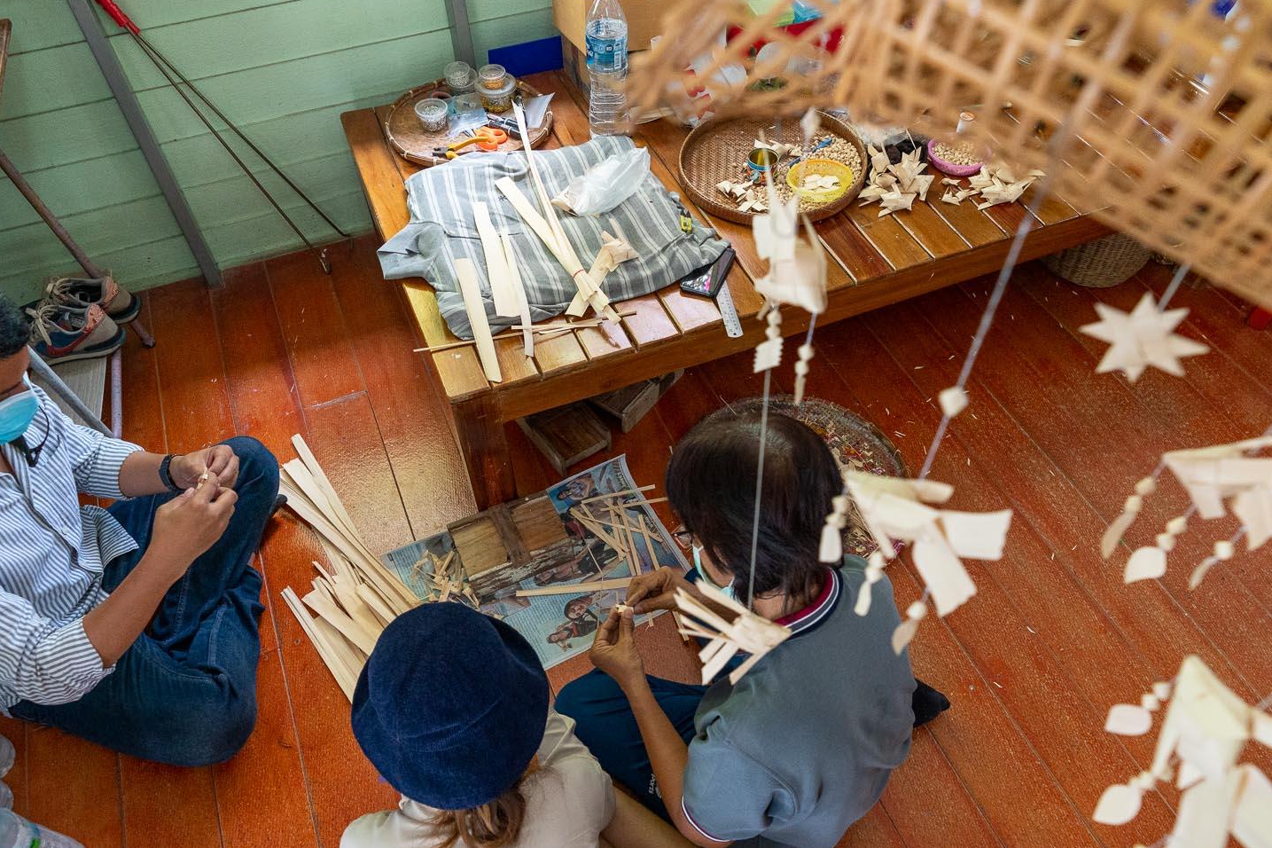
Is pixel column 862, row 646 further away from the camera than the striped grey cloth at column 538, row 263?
Nope

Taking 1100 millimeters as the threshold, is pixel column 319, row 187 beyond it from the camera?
Yep

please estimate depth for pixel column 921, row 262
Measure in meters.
Roughly 1.849 meters

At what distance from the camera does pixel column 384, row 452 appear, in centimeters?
Roughly 211.1 centimeters

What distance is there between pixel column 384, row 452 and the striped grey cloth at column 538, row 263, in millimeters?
Roughly 540 millimeters

